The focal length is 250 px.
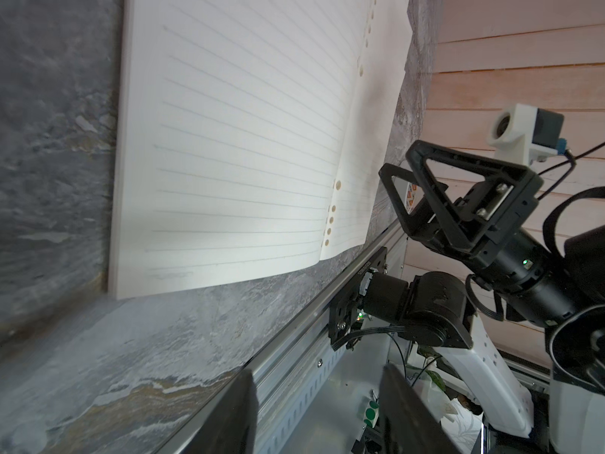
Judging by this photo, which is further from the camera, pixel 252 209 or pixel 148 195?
pixel 252 209

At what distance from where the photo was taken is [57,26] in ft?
0.27

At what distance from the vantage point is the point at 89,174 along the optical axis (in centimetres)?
9.6

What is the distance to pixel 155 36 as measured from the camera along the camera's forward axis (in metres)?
0.10

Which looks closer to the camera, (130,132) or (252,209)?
(130,132)

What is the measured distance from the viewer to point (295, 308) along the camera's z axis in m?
0.23

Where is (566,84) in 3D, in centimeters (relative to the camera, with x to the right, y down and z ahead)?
(45.9, -23.2, 41.6)

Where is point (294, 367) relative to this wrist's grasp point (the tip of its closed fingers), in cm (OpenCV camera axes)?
(-1.3, 8.3, 16.6)

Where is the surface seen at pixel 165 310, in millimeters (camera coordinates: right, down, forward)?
(-68, 39, 130)

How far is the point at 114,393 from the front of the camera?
0.390ft

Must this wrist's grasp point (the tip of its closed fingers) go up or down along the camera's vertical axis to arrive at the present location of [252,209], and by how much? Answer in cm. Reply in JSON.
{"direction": "up", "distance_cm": 6.2}

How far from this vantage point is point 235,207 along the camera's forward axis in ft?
0.48

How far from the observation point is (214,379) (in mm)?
169

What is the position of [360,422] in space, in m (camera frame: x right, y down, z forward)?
(0.144, 0.452, 0.610)

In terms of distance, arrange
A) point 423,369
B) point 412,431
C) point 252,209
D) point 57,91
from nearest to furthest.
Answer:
point 412,431, point 57,91, point 252,209, point 423,369

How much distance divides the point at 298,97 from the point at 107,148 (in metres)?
0.11

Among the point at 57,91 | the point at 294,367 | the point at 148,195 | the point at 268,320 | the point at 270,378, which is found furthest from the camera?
the point at 294,367

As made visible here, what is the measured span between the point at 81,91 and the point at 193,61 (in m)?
0.04

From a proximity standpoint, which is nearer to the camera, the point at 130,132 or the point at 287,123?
the point at 130,132

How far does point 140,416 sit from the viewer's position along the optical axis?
0.430ft

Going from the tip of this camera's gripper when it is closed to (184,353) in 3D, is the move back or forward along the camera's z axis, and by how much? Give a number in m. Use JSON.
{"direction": "forward", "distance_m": 0.052}

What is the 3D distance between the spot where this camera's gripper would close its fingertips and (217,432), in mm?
40

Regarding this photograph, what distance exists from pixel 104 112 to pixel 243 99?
6.0cm

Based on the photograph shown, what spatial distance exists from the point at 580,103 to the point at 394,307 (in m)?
0.47

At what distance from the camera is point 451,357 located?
1.052 ft

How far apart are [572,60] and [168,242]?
64.9 centimetres

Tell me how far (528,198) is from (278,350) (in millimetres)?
225
